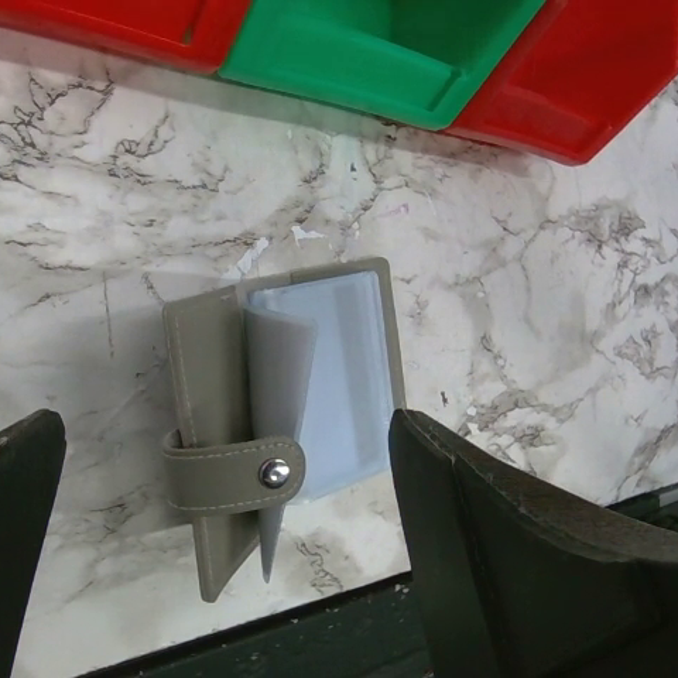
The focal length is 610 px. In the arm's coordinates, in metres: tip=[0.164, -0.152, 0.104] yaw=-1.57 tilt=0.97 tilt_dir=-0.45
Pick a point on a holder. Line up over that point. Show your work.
Holder: pixel (219, 367)
Spot straight below the gripper: (97, 389)
Offset right in the picture ~ 0.027 m
Offset up in the picture ~ 0.010 m
Picture right, in the arm's axes = (cos(yaw), sin(yaw)) = (cos(-1.57), sin(-1.57)) = (0.001, -1.000)
Picture up, in the arm's axes = (-sin(yaw), cos(yaw)) = (1.000, 0.001)
Move = offset right * picture right + offset up * picture up = 0.027 * (0.001, -1.000) + 0.010 * (1.000, 0.001) = (0.010, -0.027) m
New position = tip + move = (0.164, -0.152) + (0.010, -0.027) = (0.174, -0.179) m
Length of the move = sqrt(0.010**2 + (-0.027)**2) = 0.029 m
Lined up before the move (within 0.02 m)? 0.029 >= 0.02, so no
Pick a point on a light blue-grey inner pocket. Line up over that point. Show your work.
Light blue-grey inner pocket: pixel (346, 380)
Spot straight below the gripper: (97, 389)
Offset right in the picture ~ 0.110 m
Offset up in the picture ~ -0.001 m
Picture right, in the arm's axes = (cos(yaw), sin(yaw)) = (cos(-1.57), sin(-1.57)) = (0.001, -1.000)
Picture up, in the arm's axes = (-sin(yaw), cos(yaw)) = (1.000, 0.001)
Move = offset right * picture right + offset up * picture up = 0.110 * (0.001, -1.000) + (-0.001) * (1.000, 0.001) = (-0.001, -0.110) m
New position = tip + move = (0.164, -0.152) + (-0.001, -0.110) = (0.163, -0.262) m
Length of the move = sqrt((-0.001)**2 + (-0.110)**2) = 0.110 m
Lined up before the move (within 0.02 m)? 0.110 >= 0.02, so no
